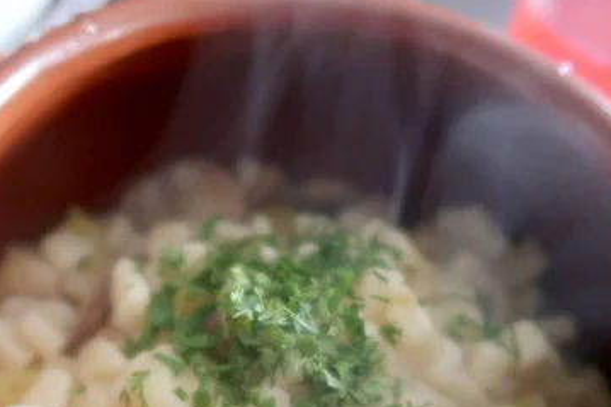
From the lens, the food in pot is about 24.7 cm away.
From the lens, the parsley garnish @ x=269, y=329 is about 24.6 cm away.
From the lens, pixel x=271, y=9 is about 26.2 cm away.
